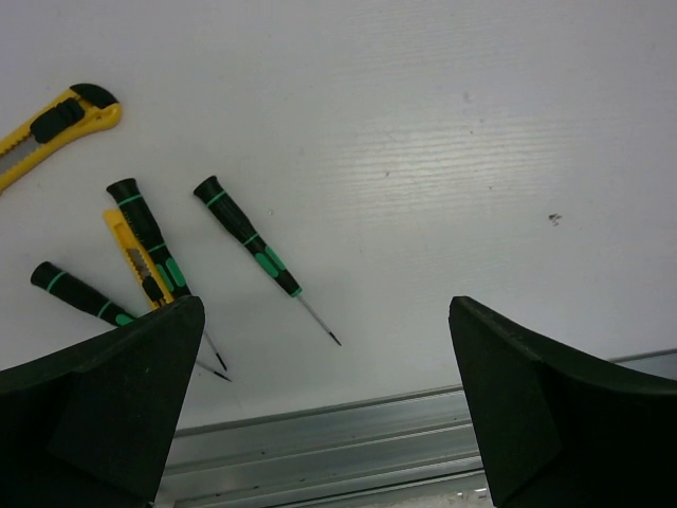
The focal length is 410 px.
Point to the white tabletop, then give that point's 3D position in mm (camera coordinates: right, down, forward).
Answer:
(444,138), at (72, -85, 287)

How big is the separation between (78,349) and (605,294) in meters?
0.339

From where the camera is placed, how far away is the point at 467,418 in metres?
0.316

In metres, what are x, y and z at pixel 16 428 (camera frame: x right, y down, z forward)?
(-0.052, 0.027, 0.066)

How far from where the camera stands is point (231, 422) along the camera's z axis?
0.298m

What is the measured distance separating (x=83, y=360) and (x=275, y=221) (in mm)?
201

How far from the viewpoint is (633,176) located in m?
0.301

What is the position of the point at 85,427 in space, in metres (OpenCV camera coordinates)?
(-0.052, 0.034, 0.083)

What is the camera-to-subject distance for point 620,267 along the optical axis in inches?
12.15

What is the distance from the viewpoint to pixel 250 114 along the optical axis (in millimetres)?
275

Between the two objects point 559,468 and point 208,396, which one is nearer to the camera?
point 559,468

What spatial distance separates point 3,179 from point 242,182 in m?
0.149

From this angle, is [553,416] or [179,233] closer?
[553,416]

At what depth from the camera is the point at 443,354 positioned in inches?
12.00

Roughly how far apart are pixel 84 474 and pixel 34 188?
0.836 ft

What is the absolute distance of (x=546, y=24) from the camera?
285 millimetres

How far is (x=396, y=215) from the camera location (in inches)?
11.42

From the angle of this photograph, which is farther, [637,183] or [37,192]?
[637,183]

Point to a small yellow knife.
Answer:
(133,259)
